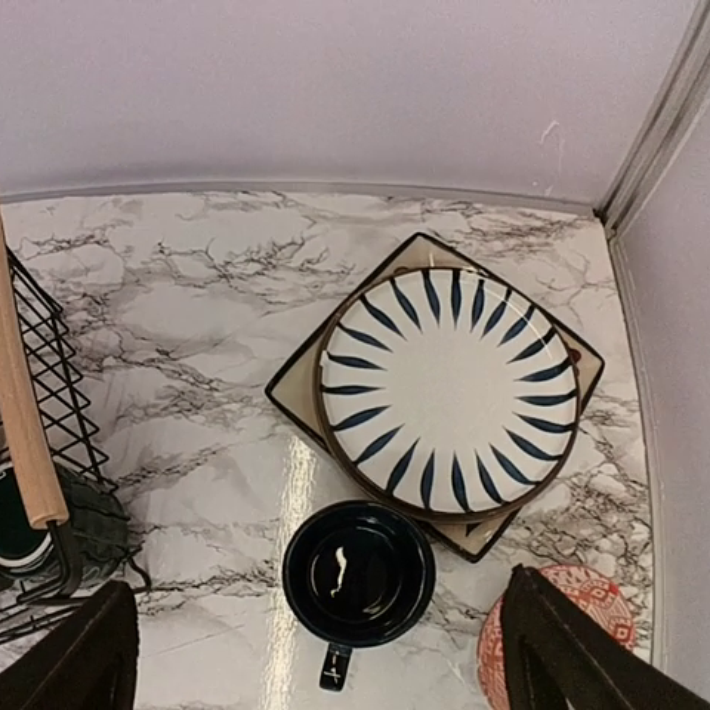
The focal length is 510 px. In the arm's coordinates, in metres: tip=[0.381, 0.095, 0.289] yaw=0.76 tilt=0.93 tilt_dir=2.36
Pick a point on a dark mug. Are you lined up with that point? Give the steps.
Dark mug: pixel (357, 562)
Going straight down, the gripper lands at: (330, 597)
Offset right in the picture ~ 0.019 m
Offset up in the picture ~ 0.025 m
Picture right, in the arm's axes = (cos(yaw), sin(yaw)) = (cos(0.76), sin(0.76)) = (0.725, 0.689)
Picture up, in the arm's axes = (-sin(yaw), cos(yaw)) = (-0.689, 0.725)
Move = offset right * picture right + offset up * picture up = 0.019 * (0.725, 0.689) + 0.025 * (-0.689, 0.725) = (-0.003, 0.031) m
Target = tip + move = (0.381, 0.095) + (-0.003, 0.031) = (0.378, 0.126) m
Length of the move = sqrt((-0.003)**2 + 0.031**2) = 0.031 m
Lined up (within 0.02 m)? 0.031 >= 0.02, so no
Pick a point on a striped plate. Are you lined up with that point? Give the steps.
Striped plate: pixel (448, 392)
Going straight down, the gripper lands at: (330, 597)
Offset right in the picture ~ 0.094 m
Offset up in the picture ~ 0.147 m
Picture right, in the arm's axes = (cos(yaw), sin(yaw)) = (cos(0.76), sin(0.76)) = (0.725, 0.689)
Picture up, in the arm's axes = (-sin(yaw), cos(yaw)) = (-0.689, 0.725)
Move = offset right * picture right + offset up * picture up = 0.094 * (0.725, 0.689) + 0.147 * (-0.689, 0.725) = (-0.033, 0.171) m
Target = tip + move = (0.381, 0.095) + (-0.033, 0.171) = (0.348, 0.266) m
Length of the move = sqrt((-0.033)**2 + 0.171**2) = 0.174 m
Lined up (within 0.02 m)? 0.174 >= 0.02, so no
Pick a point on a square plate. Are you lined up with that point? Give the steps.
Square plate: pixel (287, 391)
Going straight down, the gripper lands at: (330, 597)
Offset right in the picture ~ -0.029 m
Offset up in the picture ~ 0.156 m
Picture right, in the arm's axes = (cos(yaw), sin(yaw)) = (cos(0.76), sin(0.76)) = (0.725, 0.689)
Picture up, in the arm's axes = (-sin(yaw), cos(yaw)) = (-0.689, 0.725)
Move = offset right * picture right + offset up * picture up = -0.029 * (0.725, 0.689) + 0.156 * (-0.689, 0.725) = (-0.129, 0.093) m
Target = tip + move = (0.381, 0.095) + (-0.129, 0.093) = (0.252, 0.188) m
Length of the move = sqrt((-0.129)**2 + 0.093**2) = 0.159 m
Lined up (within 0.02 m)? 0.159 >= 0.02, so no
